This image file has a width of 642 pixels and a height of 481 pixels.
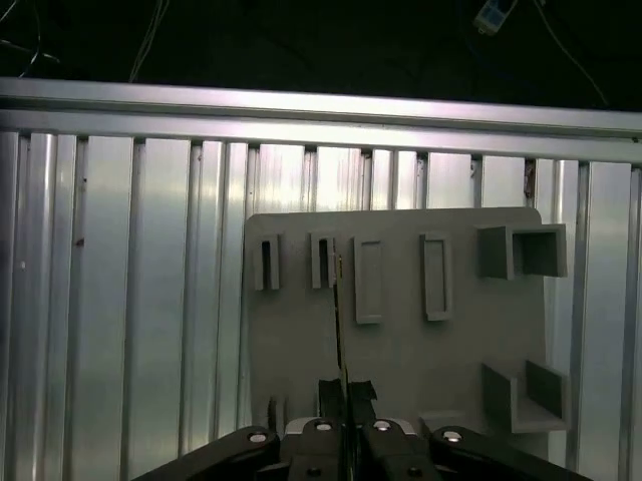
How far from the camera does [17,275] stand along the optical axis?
0.897 feet

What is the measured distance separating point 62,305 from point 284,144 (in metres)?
0.19

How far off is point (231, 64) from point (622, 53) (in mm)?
1144

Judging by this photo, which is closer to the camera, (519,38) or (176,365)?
(176,365)

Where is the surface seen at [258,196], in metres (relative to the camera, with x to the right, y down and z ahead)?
(-0.044, -0.034, 0.280)

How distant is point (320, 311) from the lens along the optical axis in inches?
10.67

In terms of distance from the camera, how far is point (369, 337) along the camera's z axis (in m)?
0.27

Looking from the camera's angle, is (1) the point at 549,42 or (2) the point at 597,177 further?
(1) the point at 549,42

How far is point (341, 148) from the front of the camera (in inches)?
11.05

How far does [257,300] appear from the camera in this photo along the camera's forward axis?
0.27 metres

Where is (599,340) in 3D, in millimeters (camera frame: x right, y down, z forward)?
(203, 69, 285)

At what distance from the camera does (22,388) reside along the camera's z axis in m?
0.27

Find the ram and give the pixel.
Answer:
(339, 320)

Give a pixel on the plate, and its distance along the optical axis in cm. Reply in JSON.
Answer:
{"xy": [401, 340], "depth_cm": 27.2}

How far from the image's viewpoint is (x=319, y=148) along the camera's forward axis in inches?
11.04

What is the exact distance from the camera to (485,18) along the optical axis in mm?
1116

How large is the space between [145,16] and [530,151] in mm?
1191

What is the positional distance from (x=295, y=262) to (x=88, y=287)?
14.6 cm
